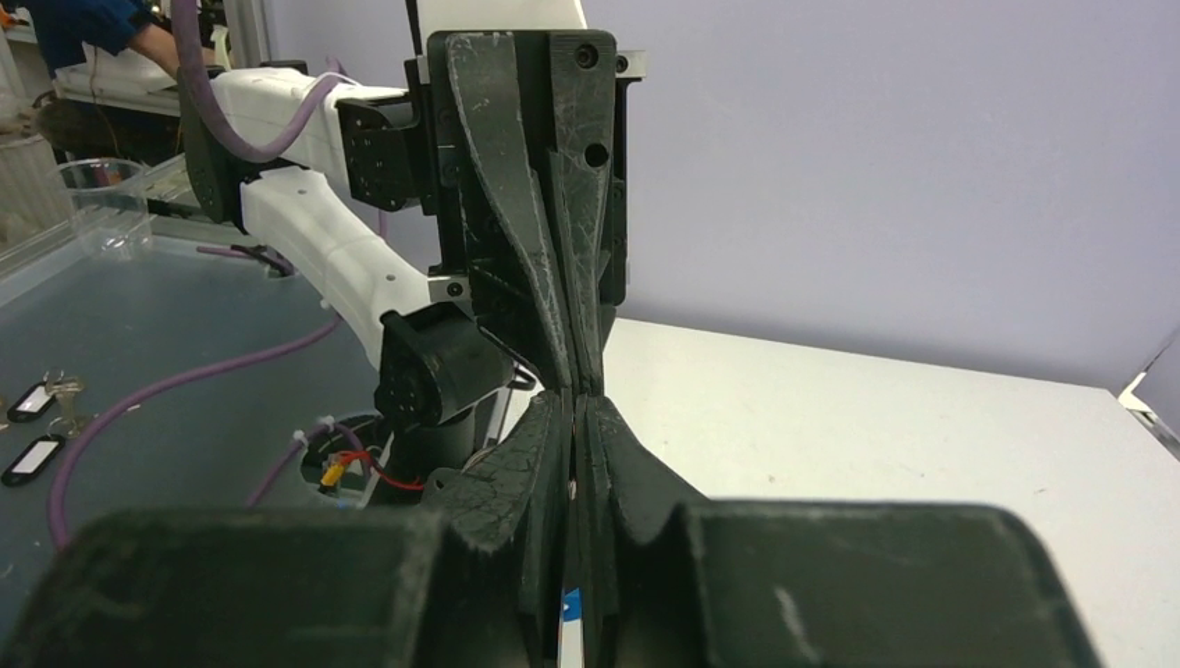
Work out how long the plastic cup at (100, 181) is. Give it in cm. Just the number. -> 10.8
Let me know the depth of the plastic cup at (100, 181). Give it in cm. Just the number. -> 66.7
